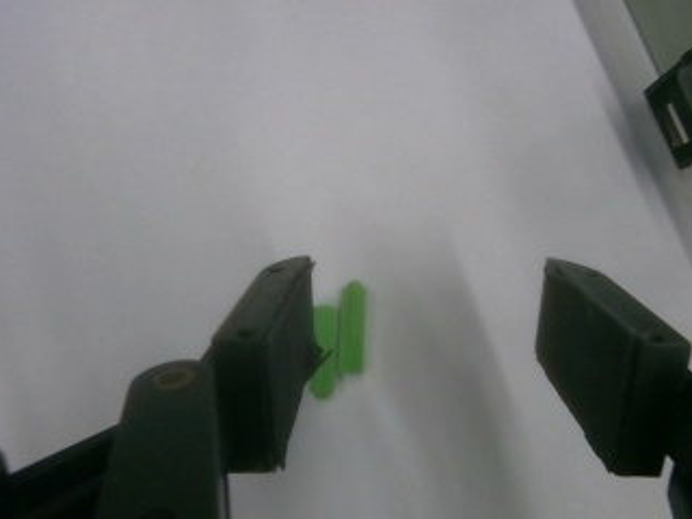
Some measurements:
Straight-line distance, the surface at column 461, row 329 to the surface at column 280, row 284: 3 inches.
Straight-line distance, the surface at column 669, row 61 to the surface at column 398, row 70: 3 inches.
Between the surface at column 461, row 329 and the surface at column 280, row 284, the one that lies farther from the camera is the surface at column 461, row 329.
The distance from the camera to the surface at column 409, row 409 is 5 inches.
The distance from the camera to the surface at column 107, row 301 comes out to 6 inches.
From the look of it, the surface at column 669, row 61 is 5 inches from the camera.
